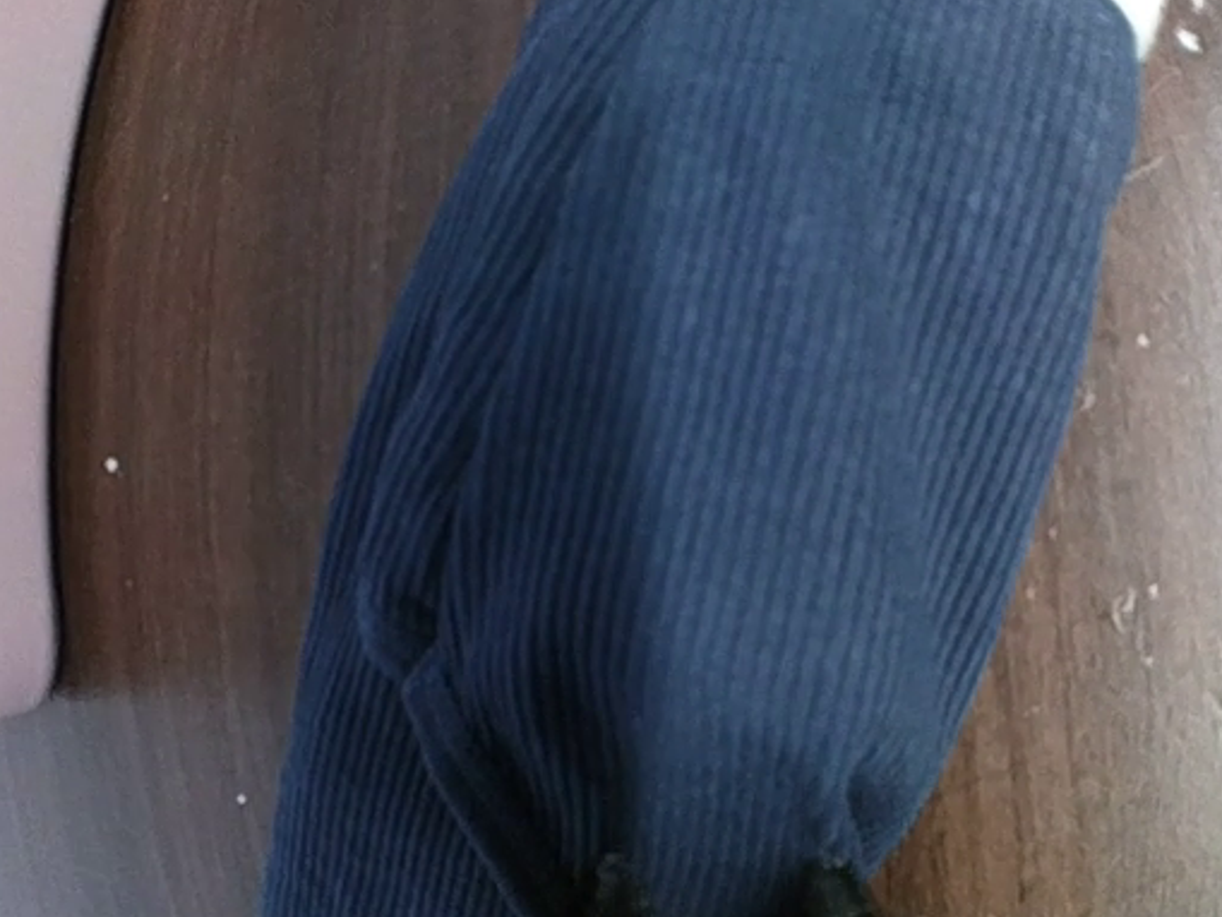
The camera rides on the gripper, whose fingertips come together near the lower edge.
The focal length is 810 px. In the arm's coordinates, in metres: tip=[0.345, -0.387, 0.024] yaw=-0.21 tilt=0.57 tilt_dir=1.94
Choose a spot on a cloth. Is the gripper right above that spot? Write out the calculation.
Cloth: pixel (702, 450)
Where the gripper would land: (718, 904)
Error right in the picture: about 0.003 m
Error up in the picture: about 0.056 m
Picture right, in the arm's axes = (cos(yaw), sin(yaw)) = (cos(-0.21), sin(-0.21)) = (0.978, -0.208)
Picture up, in the arm's axes = (-sin(yaw), cos(yaw)) = (0.208, 0.978)
Move = error right * picture right + error up * picture up = 0.003 * (0.978, -0.208) + 0.056 * (0.208, 0.978) = (0.015, 0.054) m
Target = tip + move = (0.345, -0.387) + (0.015, 0.054) = (0.360, -0.333) m
Distance to move = sqrt(0.015^2 + 0.054^2) = 0.056 m
Lined up (within 0.02 m)? 0.056 >= 0.02, so no
